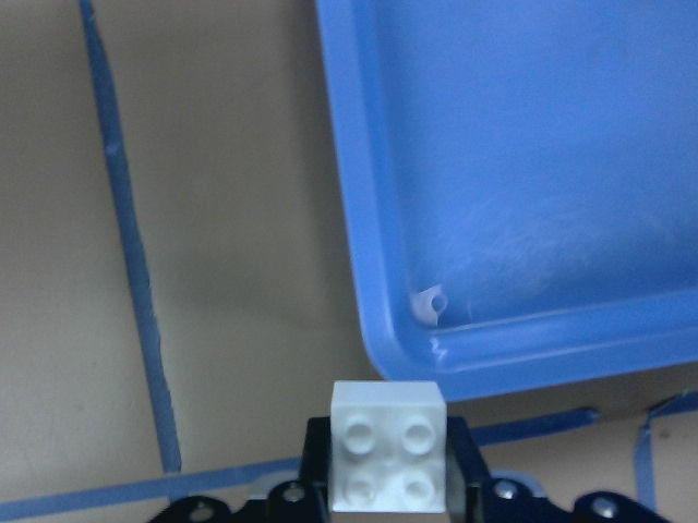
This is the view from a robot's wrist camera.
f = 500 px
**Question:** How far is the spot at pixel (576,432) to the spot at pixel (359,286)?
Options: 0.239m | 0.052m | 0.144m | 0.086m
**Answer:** 0.144m

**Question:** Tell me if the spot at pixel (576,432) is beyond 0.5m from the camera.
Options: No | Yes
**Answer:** No

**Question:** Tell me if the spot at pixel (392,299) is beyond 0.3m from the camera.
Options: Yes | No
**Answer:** No

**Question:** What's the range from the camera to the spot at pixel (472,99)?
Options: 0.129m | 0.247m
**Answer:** 0.247m

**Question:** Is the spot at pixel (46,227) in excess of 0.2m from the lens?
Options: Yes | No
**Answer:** Yes

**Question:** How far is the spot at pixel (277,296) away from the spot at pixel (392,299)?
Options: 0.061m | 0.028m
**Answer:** 0.061m

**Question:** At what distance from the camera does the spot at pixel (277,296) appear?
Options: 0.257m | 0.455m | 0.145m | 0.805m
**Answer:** 0.257m

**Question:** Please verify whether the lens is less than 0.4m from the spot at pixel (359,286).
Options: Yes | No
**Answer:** Yes

